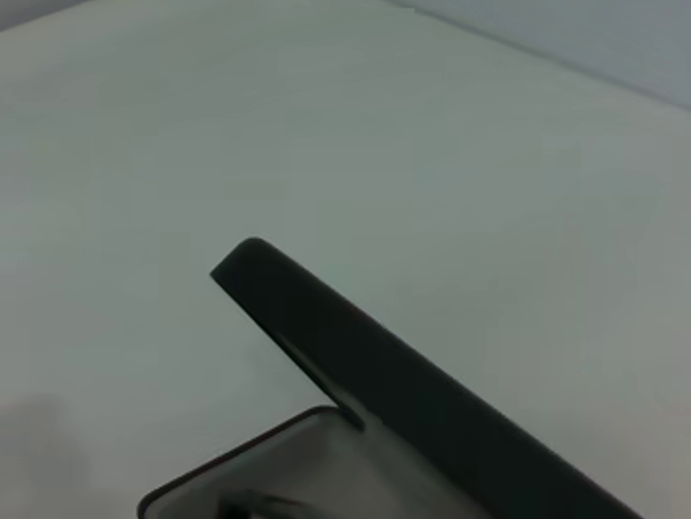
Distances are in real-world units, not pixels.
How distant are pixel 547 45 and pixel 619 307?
19.5 cm

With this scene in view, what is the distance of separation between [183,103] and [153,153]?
0.164 ft

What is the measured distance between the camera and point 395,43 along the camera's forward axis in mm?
592

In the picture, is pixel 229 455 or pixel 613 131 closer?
pixel 229 455

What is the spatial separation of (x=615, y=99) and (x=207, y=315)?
20.6cm

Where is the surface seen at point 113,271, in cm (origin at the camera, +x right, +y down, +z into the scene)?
(-8.6, 0.4, 44.7)

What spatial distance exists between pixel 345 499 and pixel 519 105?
24.4 centimetres

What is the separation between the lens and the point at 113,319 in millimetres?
420

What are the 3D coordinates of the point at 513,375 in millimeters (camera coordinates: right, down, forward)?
(51, 35, 368)

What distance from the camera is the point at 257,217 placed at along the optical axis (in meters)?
0.467

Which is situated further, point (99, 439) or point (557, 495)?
point (99, 439)

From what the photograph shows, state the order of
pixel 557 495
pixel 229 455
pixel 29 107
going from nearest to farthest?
1. pixel 557 495
2. pixel 229 455
3. pixel 29 107

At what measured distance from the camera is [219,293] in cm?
42.5

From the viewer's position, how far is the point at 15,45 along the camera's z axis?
2.192 ft

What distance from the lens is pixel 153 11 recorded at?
26.88 inches

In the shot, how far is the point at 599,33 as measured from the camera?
1.705ft

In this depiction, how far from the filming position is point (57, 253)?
18.26 inches

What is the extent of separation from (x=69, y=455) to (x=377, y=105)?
236 mm

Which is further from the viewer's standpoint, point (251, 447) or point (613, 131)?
point (613, 131)

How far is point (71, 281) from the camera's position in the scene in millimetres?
445

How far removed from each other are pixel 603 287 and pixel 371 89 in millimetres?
188

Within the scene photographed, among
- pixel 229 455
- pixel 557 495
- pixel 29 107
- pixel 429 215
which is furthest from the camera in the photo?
pixel 29 107

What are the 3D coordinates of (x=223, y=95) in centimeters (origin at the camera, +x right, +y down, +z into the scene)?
(-5.8, -7.8, 56.9)
